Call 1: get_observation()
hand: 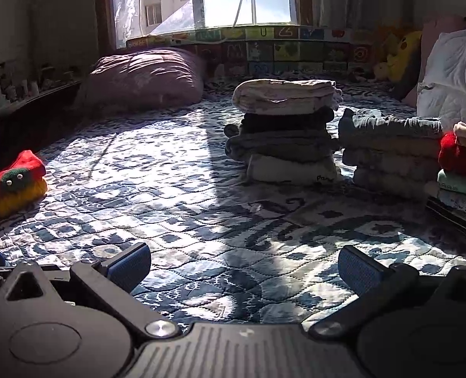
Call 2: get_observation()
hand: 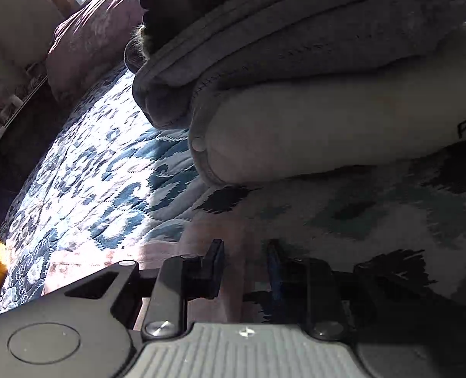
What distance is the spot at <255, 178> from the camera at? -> 0.171 m
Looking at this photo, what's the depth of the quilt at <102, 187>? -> 0.327 m
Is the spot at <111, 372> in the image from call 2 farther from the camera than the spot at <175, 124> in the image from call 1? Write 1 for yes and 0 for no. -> 0
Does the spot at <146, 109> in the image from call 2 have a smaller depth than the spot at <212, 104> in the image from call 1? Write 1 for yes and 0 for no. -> 1
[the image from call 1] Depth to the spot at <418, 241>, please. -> 0.405 m
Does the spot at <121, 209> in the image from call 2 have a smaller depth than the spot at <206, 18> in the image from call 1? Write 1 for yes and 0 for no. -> 1
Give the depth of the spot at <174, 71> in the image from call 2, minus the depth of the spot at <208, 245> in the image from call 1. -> -0.287 m
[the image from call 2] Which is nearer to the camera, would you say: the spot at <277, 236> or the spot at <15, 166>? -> The spot at <277, 236>
